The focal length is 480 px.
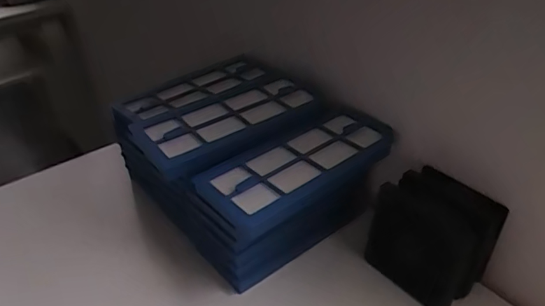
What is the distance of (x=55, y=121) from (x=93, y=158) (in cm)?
83.5

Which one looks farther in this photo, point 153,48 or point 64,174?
point 153,48

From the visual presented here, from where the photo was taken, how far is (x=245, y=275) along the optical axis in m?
0.460

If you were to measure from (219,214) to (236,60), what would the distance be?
272 mm

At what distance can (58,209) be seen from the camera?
2.010 ft

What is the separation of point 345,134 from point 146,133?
0.675 ft

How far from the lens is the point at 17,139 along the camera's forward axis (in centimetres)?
143.4

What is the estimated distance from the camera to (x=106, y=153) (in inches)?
26.66

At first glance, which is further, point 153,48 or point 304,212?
point 153,48

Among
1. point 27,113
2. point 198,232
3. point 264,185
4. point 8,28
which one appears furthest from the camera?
point 27,113

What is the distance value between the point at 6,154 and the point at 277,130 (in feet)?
4.223

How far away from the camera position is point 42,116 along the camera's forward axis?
4.486ft

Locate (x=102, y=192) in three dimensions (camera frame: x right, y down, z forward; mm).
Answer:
(-230, 53, 641)

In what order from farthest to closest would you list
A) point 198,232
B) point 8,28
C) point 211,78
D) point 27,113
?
point 27,113 > point 8,28 > point 211,78 > point 198,232

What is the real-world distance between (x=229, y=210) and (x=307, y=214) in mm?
89

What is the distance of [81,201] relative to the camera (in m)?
0.629

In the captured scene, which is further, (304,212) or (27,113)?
(27,113)

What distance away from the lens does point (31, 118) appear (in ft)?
4.468

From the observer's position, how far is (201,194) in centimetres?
44.1

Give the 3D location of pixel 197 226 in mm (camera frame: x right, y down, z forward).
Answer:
(-84, 82, 530)

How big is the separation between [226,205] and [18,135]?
123.3 centimetres

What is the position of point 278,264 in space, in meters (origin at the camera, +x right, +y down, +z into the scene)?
(0.006, 0.116, 0.491)

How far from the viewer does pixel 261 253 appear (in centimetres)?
46.1
